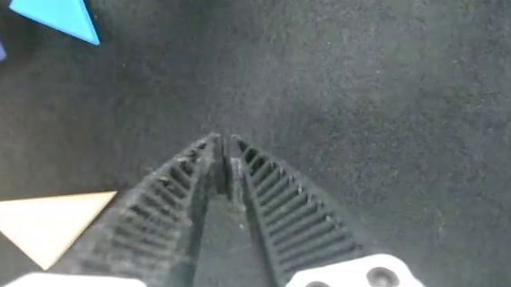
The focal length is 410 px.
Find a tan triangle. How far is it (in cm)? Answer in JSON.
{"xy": [42, 222], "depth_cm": 15.1}
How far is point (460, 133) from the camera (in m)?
0.165
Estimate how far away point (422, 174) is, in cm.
16.2
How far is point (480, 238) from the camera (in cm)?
16.1
